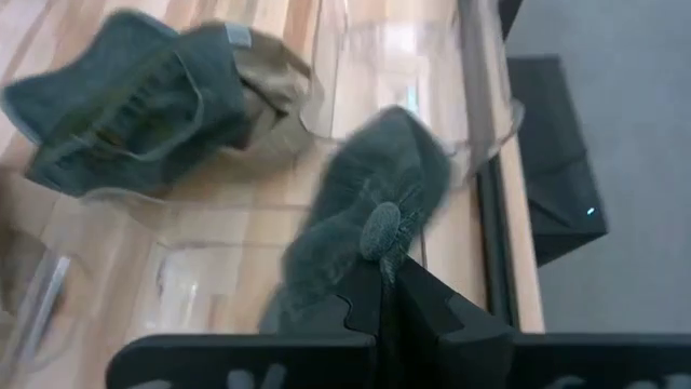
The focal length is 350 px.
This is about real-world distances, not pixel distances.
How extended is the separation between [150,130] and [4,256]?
0.231 m

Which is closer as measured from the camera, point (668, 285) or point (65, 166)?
point (65, 166)

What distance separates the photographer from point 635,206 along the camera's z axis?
1.184 metres

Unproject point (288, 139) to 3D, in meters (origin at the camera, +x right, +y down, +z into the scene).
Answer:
(-0.058, -0.057, 0.348)

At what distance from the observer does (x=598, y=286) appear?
3.593ft

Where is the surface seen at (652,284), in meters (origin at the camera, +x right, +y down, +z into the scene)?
(0.955, 0.273, 1.082)

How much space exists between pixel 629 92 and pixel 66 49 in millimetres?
1767

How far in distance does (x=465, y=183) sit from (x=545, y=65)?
75.6 cm

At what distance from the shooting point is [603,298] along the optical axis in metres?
1.081

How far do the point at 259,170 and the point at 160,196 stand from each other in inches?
4.33

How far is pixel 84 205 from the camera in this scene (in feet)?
1.221

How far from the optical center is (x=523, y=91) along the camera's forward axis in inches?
34.16

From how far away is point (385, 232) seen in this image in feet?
0.330

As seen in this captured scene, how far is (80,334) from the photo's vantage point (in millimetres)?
320

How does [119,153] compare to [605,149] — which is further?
[605,149]

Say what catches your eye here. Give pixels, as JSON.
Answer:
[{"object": "clear bin", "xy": [432, 97]}]

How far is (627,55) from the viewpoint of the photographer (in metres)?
1.445
